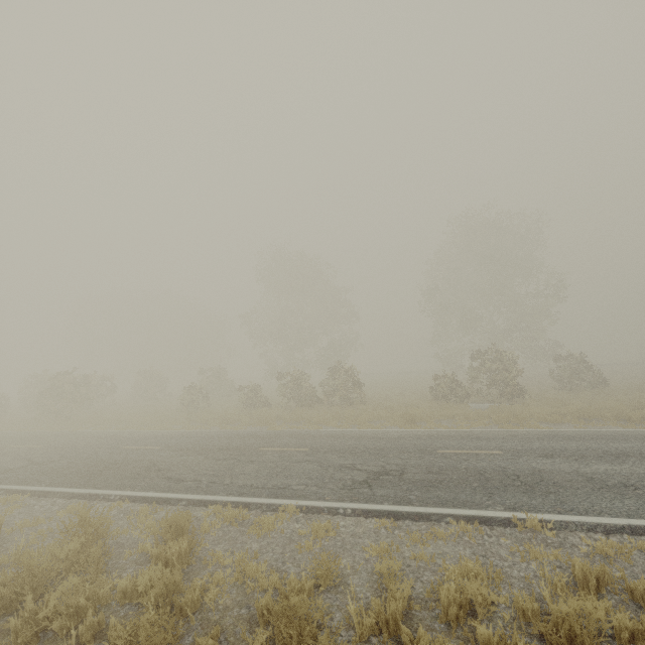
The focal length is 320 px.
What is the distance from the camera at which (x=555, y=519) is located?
227 inches

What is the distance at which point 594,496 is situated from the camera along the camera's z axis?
6422mm

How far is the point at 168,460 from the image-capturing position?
10492mm

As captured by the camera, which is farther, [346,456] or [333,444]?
[333,444]

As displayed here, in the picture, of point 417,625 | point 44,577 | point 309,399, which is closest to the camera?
point 417,625

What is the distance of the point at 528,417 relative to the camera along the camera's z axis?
14.8 metres

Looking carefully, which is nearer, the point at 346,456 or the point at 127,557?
the point at 127,557

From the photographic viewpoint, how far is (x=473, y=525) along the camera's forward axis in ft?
19.4

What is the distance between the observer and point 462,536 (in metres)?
5.62

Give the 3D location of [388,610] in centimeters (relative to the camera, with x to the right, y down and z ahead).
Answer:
(76, 333, 373)

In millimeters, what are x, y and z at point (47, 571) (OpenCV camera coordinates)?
(-4431, 4024, 5203)

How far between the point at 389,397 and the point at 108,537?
20.1m

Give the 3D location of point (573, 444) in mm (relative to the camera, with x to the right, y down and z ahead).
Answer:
(7541, 3672, 9672)

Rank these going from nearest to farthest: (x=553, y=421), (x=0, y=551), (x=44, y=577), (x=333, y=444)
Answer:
(x=44, y=577)
(x=0, y=551)
(x=333, y=444)
(x=553, y=421)

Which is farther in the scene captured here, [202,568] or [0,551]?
[0,551]

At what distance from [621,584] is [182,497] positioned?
809 cm

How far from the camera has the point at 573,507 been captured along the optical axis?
6086 millimetres

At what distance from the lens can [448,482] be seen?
749 centimetres

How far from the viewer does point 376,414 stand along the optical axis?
16.9 m

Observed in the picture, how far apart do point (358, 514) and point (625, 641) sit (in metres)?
4.00

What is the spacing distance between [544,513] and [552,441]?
521 centimetres

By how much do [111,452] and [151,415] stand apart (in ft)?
32.2
